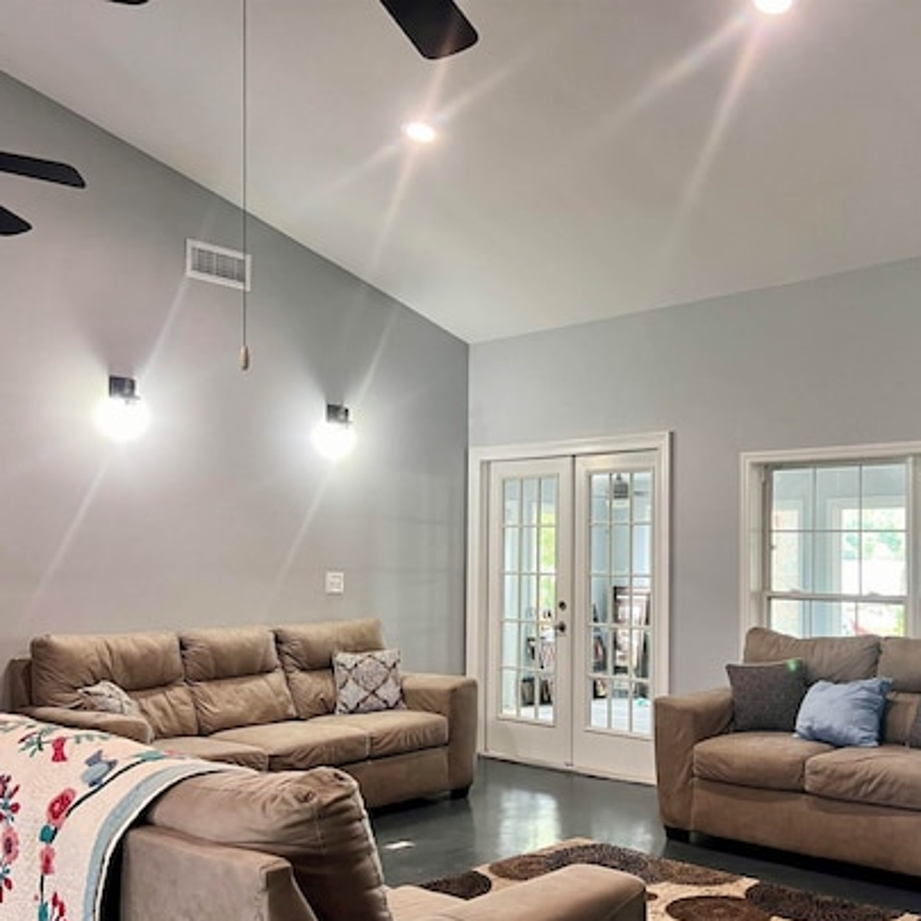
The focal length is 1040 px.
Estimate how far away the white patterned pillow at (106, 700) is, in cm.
475.4
